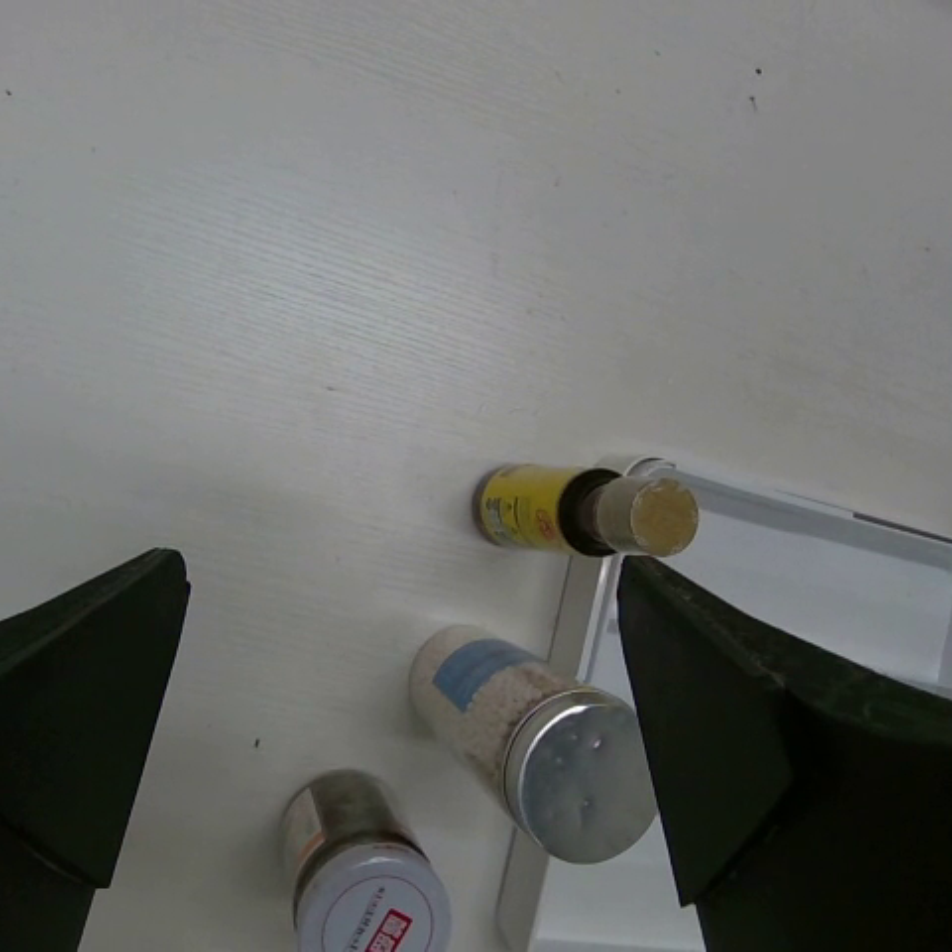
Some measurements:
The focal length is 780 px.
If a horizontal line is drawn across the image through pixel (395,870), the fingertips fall above it.
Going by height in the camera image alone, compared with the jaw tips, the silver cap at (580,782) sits lower.
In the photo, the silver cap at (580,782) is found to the right of the gripper.
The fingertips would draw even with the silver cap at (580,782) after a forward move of 0.008 meters.
